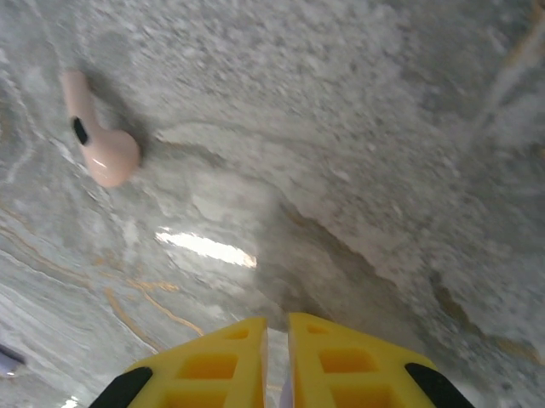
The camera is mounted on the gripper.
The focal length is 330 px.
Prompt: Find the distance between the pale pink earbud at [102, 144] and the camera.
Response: around 8.3 cm

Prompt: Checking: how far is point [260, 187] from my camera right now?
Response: around 8.7 cm

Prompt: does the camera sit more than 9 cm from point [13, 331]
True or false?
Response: true

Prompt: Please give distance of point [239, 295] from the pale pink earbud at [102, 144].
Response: around 5.6 cm

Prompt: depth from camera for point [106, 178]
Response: around 8.8 cm

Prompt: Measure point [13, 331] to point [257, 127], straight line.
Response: around 14.0 cm

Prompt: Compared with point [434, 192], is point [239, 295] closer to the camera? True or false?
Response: false

